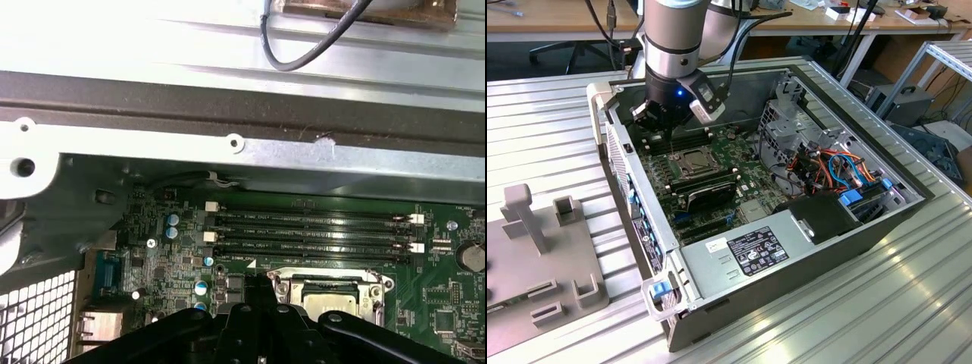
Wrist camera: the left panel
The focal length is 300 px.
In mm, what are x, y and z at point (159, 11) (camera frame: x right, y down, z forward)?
(-72, -155, 262)

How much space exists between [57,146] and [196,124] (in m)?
0.034

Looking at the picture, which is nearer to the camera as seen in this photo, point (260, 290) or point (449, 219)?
point (260, 290)

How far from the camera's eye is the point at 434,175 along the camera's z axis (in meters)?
0.079

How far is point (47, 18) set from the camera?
245 mm

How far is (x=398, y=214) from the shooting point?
229mm

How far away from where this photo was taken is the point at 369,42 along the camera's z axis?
0.899 feet

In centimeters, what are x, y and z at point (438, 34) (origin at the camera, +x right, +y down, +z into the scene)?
(18.6, -14.4, 27.9)

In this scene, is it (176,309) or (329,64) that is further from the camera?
(329,64)

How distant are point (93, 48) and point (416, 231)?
0.293m

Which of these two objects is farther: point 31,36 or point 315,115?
point 31,36

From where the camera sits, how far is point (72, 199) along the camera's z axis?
0.361 feet

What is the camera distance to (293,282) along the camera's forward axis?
21.6cm

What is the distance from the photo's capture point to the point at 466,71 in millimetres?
278

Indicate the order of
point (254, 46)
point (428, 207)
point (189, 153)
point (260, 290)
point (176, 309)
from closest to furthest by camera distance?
point (189, 153) < point (260, 290) < point (176, 309) < point (428, 207) < point (254, 46)

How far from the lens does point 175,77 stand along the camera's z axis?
0.257 meters

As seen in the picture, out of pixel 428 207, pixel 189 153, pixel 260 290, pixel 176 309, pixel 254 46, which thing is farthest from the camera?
pixel 254 46

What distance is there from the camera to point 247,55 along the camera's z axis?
0.262 m

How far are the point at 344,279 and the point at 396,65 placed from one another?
0.199 metres

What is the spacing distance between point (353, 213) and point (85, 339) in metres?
0.200

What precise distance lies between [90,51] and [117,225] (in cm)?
15.0

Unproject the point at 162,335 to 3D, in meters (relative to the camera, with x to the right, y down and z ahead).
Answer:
(-0.024, 0.044, 0.090)

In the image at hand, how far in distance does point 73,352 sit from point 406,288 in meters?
0.233
